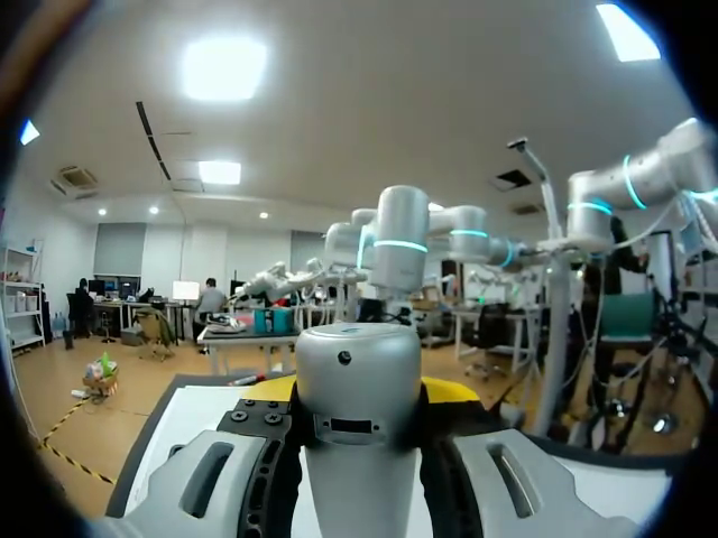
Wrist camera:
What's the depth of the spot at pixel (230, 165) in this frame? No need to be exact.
about 244 cm

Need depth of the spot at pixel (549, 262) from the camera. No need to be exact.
about 77 cm

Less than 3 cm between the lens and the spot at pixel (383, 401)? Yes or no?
no

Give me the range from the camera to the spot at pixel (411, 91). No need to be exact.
about 149 cm

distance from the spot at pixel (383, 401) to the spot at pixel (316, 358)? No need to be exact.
about 3 cm

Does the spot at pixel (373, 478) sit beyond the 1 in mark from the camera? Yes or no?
yes

